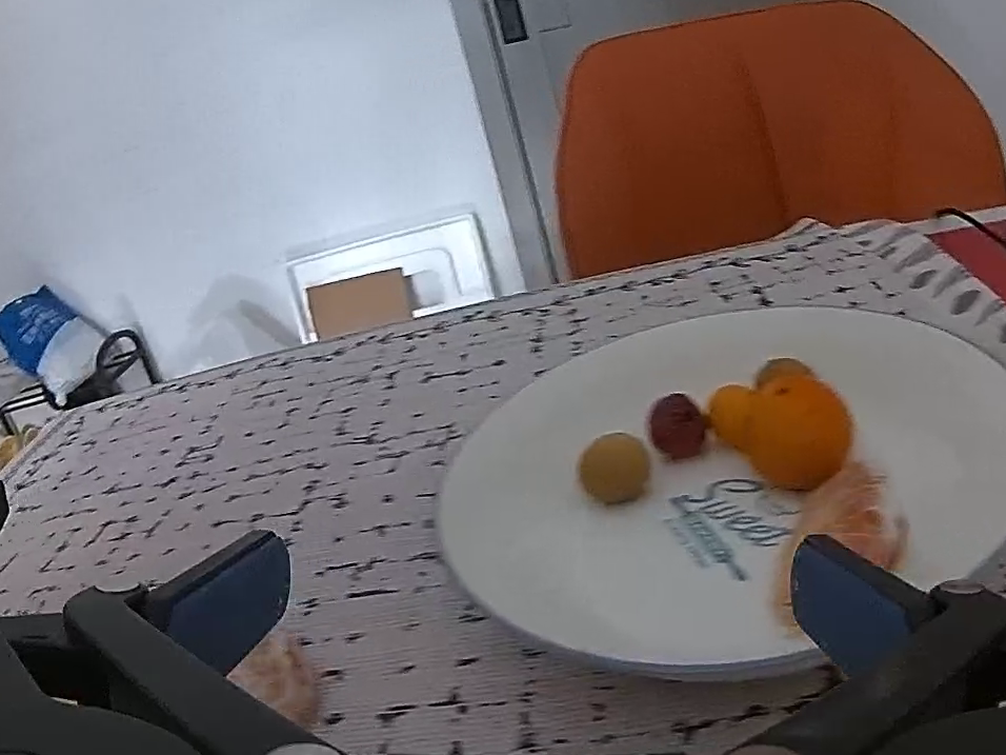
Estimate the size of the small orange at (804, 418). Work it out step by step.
Real size ≈ 4.1 cm
Endpoints: (790, 490), (813, 377)
Size in the image = sqrt((813 - 790)^2 + (490 - 377)^2) = 115 px
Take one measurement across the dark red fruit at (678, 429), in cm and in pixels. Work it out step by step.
Real size ≈ 2.6 cm
Endpoints: (678, 394), (678, 460)
Size in the image = 460 - 394 = 66 px
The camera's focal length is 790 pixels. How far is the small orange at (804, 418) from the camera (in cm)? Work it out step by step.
Depth = focal length * real size / size in the image = 790 * 4.1 / 115 = 28.2 cm
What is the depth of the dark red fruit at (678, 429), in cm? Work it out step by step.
Depth = focal length * real size / size in the image = 790 * 2.6 / 66 = 31.1 cm
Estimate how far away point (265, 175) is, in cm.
172.2
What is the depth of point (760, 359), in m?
0.326
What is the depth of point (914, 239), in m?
0.441
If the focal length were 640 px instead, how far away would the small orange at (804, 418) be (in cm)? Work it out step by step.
Depth = focal length * real size / size in the image = 640 * 4.1 / 115 = 22.8 cm
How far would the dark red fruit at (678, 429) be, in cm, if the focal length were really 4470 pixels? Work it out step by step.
Depth = focal length * real size / size in the image = 4470 * 2.6 / 66 = 176.1 cm
